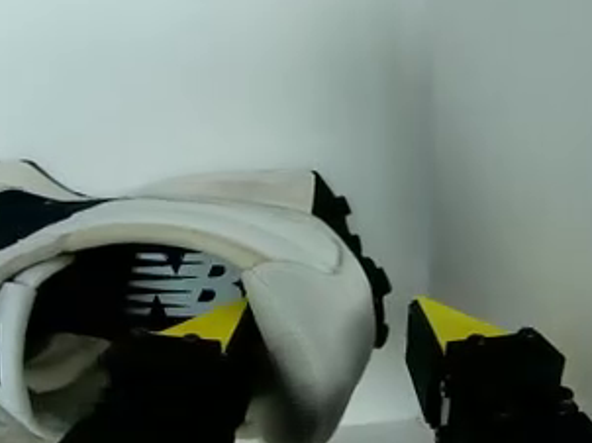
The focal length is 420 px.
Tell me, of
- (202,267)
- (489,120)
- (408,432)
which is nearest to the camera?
(489,120)

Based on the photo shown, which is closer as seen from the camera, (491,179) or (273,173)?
(491,179)

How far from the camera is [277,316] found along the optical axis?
87 millimetres

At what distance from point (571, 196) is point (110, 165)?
189 mm

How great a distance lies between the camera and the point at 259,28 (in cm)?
17.6

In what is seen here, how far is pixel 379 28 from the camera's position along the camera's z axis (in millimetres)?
176

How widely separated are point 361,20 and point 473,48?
0.061 m

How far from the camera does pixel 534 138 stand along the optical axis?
10.6 centimetres

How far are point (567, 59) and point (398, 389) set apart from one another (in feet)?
0.592

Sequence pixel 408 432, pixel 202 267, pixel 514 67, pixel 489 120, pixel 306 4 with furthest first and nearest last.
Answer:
pixel 408 432 > pixel 306 4 > pixel 202 267 > pixel 489 120 > pixel 514 67

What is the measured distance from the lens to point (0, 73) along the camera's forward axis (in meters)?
0.180

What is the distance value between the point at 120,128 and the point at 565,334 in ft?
0.646

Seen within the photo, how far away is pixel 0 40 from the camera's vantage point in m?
0.177

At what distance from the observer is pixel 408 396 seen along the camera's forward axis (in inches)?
8.18

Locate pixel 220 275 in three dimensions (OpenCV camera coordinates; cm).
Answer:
(-2.8, 2.1, 15.4)

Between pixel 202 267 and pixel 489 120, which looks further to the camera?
pixel 202 267

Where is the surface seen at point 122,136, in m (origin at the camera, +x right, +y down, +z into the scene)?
(-0.084, -0.038, 0.184)

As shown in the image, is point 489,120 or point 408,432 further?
point 408,432

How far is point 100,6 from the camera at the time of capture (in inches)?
6.87

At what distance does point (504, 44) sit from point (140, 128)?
0.160 metres

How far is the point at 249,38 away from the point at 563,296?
16.5cm

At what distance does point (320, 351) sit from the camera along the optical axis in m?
0.086

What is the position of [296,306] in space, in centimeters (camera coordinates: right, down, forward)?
(0.0, 1.9, 8.9)
